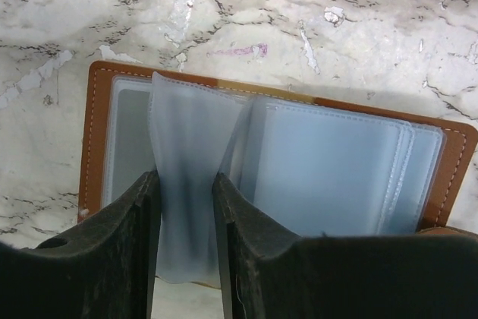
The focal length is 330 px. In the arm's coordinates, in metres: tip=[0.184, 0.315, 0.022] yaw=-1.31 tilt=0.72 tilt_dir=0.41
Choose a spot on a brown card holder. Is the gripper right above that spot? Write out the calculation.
Brown card holder: at (460, 133)
Going straight down, the gripper lands at: (187, 180)
Gap right in the picture ≈ 0.118 m
Gap up in the picture ≈ 0.021 m
Picture right, in the arm's axes = (cos(yaw), sin(yaw)) = (cos(-1.31), sin(-1.31)) = (0.258, -0.966)
Picture up, in the arm's axes = (-sin(yaw), cos(yaw)) = (0.966, 0.258)
Move = gap right × picture right + gap up × picture up = 0.118 × (0.258, -0.966) + 0.021 × (0.966, 0.258) = (0.051, -0.109) m
Target = tip + move = (0.184, 0.315) + (0.051, -0.109) = (0.235, 0.206) m
Length of the move = √(0.051² + (-0.109)²) = 0.120 m
Lined up (within 0.02 m)? 0.120 ≥ 0.02, so no
